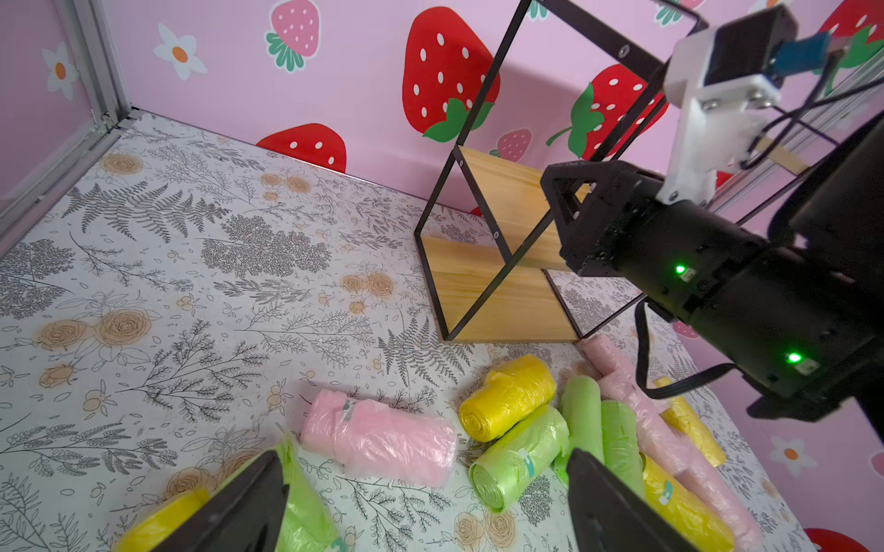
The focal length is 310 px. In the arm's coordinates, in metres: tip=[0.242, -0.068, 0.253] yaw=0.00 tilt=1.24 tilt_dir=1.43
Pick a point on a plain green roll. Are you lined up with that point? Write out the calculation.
Plain green roll: pixel (517, 458)
Spot straight below the gripper: (331, 537)
Error right in the image ≈ 0.181 m
Error up in the image ≈ 0.069 m
Image right, in the arm's axes = (cos(yaw), sin(yaw)) = (cos(0.00), sin(0.00)) = (1.000, 0.000)
Image up, in the arm's axes = (-sin(yaw), cos(yaw)) = (0.000, 1.000)
Move = error right · image right + error up · image up = 0.181 · (1.000, 0.000) + 0.069 · (0.000, 1.000) = (0.181, 0.069) m
New position = tip + move = (0.242, -0.068) + (0.181, 0.069) = (0.423, 0.001) m
Distance to move = √(0.181² + 0.069²) = 0.194 m
Lined up (within 0.02 m)? 0.194 ≥ 0.02, so no
